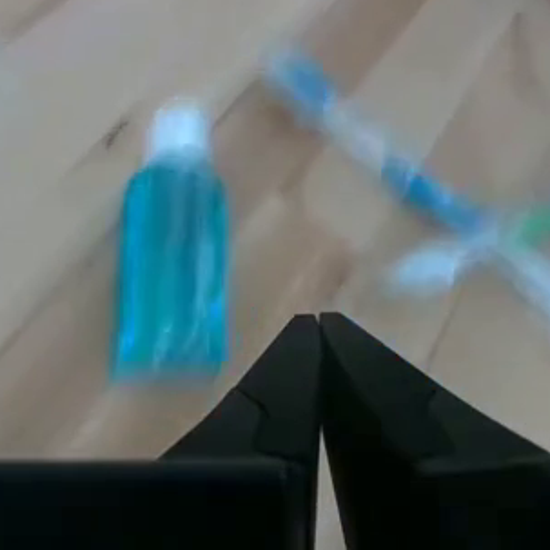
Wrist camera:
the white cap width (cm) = 2.2
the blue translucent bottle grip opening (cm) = 3.6
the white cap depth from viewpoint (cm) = 21.9
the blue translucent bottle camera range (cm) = 18.6
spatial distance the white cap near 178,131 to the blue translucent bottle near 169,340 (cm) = 7.9
